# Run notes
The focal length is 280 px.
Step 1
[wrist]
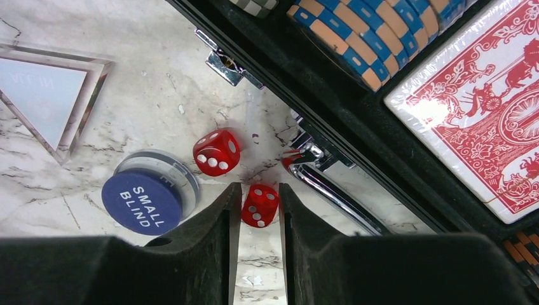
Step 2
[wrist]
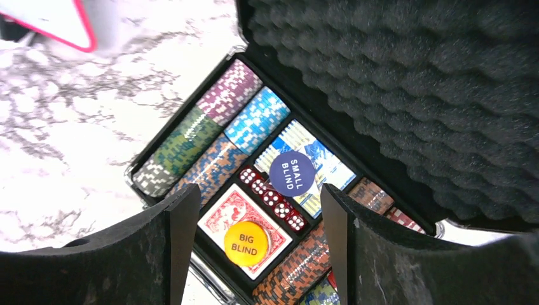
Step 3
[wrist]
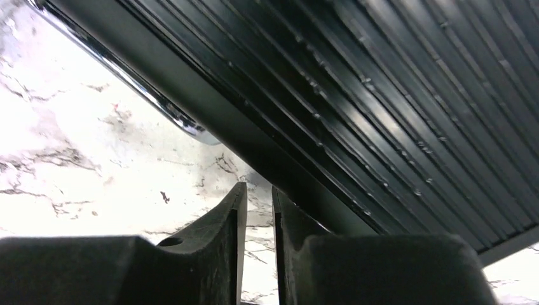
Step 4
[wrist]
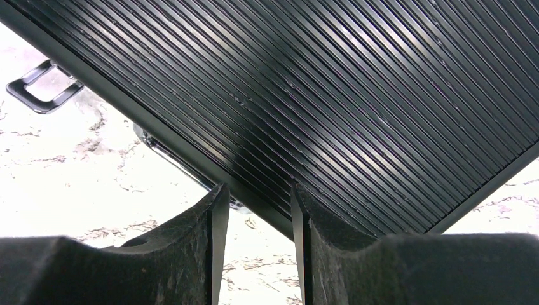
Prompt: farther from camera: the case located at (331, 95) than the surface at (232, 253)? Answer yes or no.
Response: no

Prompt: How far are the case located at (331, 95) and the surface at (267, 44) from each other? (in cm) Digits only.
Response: 4.4

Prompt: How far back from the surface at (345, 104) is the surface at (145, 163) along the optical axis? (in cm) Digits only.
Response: 8.3

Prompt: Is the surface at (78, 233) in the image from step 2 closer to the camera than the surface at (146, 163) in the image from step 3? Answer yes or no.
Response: no

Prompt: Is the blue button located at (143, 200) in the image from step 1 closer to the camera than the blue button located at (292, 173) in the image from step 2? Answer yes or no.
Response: yes

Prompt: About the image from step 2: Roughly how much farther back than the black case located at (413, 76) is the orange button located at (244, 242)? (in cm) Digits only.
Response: 12.4

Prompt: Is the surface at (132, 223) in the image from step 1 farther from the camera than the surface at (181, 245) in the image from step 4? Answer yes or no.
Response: yes

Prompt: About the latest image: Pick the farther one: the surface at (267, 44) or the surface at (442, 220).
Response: surface at (442, 220)

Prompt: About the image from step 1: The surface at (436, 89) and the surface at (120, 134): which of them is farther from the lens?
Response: surface at (120, 134)

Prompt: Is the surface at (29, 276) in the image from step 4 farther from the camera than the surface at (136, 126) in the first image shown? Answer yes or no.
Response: no

